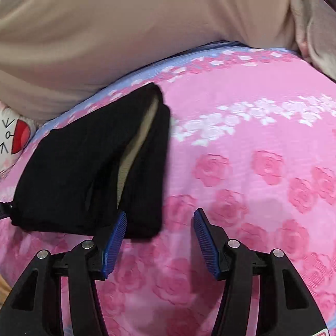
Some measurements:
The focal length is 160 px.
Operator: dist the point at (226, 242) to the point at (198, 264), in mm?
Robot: 39
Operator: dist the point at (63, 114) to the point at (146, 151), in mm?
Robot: 660
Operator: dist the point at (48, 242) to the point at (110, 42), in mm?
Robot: 489
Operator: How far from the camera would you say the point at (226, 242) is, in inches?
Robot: 3
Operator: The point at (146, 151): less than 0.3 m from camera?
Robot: Yes.
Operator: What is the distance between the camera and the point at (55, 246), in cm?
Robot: 14
